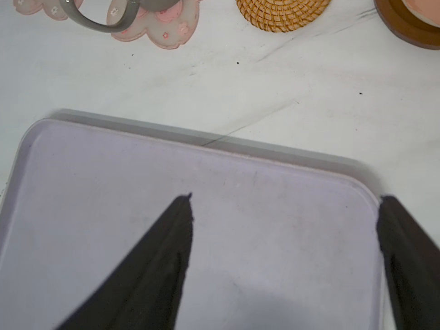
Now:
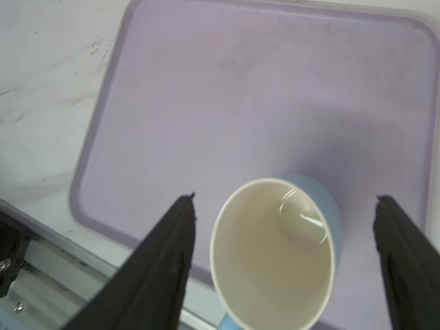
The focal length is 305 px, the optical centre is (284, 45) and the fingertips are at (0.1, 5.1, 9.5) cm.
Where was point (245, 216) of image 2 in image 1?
out of view
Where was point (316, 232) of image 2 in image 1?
out of view
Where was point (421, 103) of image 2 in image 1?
[364, 289]
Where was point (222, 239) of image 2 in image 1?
out of view
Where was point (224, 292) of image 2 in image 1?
out of view
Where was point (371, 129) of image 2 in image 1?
[307, 323]
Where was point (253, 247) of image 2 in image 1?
out of view
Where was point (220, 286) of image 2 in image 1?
out of view
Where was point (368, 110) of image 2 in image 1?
[303, 296]
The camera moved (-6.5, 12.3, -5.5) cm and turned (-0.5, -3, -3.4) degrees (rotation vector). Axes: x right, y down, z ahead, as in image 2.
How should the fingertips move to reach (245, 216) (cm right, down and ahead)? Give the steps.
Match in image 1: out of view, so can't triangulate
Estimated depth ≈ 23.0 cm
Right of the camera ≈ -2.9 cm
Down from the camera ≈ 12.0 cm
From the fingertips = (right, down, depth) - fingertips = (-2.9, 12.0, 23.0) - (0.1, 5.1, 9.5) = (-3.0, 6.9, 13.5) cm
Between the fingers? no
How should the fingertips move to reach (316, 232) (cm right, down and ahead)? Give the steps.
Match in image 1: out of view, so can't triangulate
Estimated depth ≈ 27.6 cm
Right of the camera ≈ 3.0 cm
Down from the camera ≈ 15.8 cm
From the fingertips = (right, down, depth) - fingertips = (3.0, 15.8, 27.6) - (0.1, 5.1, 9.5) = (2.9, 10.7, 18.1) cm
Between the fingers? no
